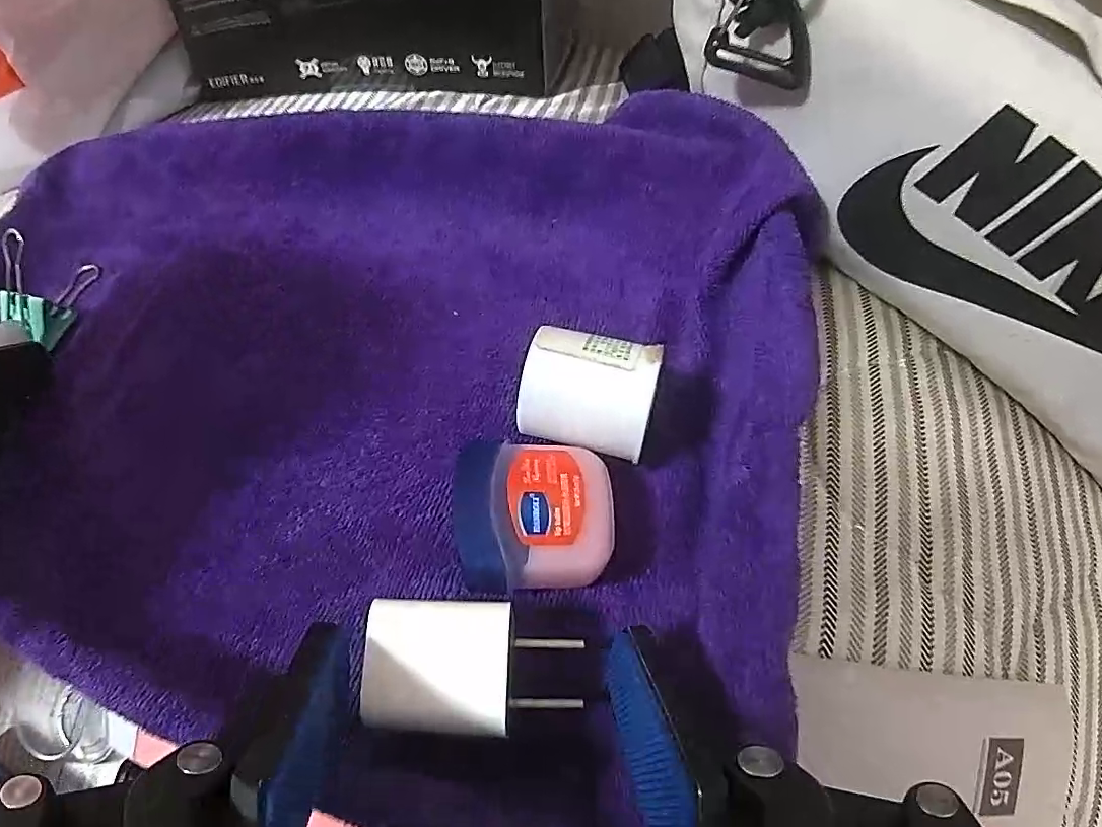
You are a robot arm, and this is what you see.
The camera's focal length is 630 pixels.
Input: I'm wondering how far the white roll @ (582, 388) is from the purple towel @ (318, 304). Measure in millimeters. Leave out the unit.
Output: 104
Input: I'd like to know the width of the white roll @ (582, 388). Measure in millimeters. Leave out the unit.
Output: 31
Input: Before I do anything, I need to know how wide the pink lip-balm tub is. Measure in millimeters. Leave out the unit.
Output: 35
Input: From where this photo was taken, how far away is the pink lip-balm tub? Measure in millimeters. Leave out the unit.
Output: 135
